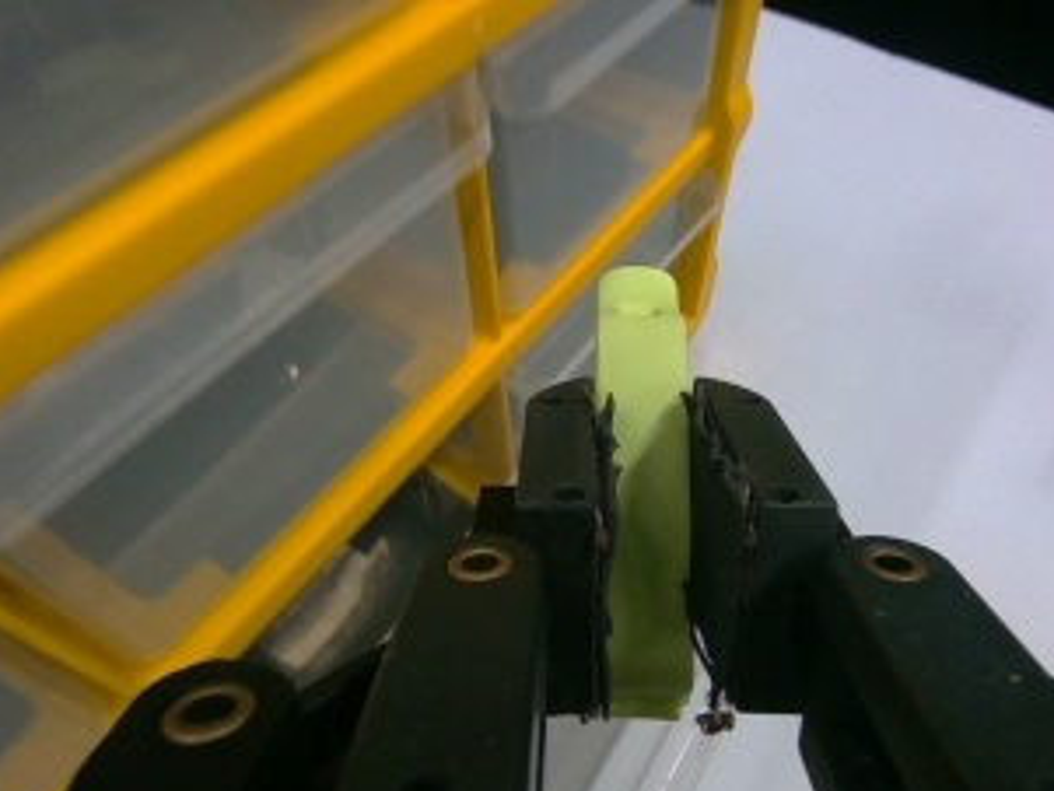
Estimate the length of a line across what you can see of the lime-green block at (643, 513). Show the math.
Actual size ≈ 5.8 cm
Edges: (641, 271), (646, 715)
Apparent size = sqrt((646 - 641)^2 + (715 - 271)^2) = 444 px
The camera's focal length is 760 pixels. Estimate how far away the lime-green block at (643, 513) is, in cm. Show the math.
Depth = focal length * actual size / apparent size = 760 * 5.8 / 444 = 9.9 cm
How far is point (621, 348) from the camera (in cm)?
9.4
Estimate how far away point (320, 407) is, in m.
0.17
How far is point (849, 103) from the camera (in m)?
0.48
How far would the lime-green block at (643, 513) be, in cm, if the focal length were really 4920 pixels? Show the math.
Depth = focal length * actual size / apparent size = 4920 * 5.8 / 444 = 64.3 cm
